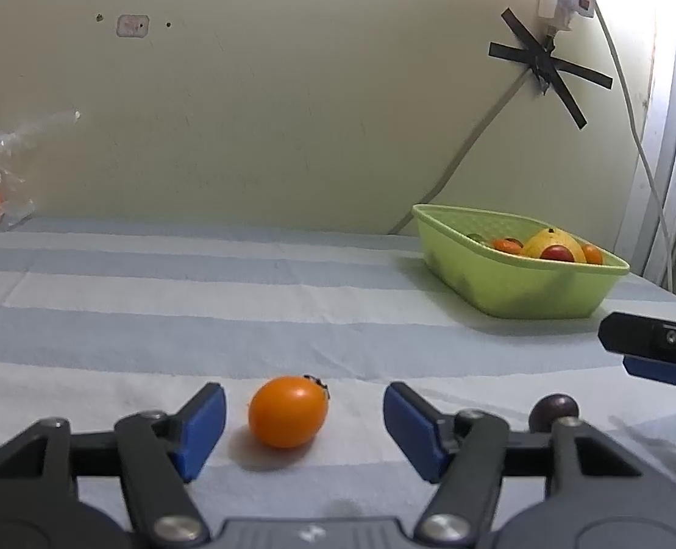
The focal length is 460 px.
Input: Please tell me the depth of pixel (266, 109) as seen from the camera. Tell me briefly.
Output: Roughly 46.4 centimetres from the viewpoint.
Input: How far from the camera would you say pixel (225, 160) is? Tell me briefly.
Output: Approximately 47.4 centimetres.
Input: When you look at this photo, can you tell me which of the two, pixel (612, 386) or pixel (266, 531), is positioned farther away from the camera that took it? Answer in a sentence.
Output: Pixel (612, 386) sits farther back.
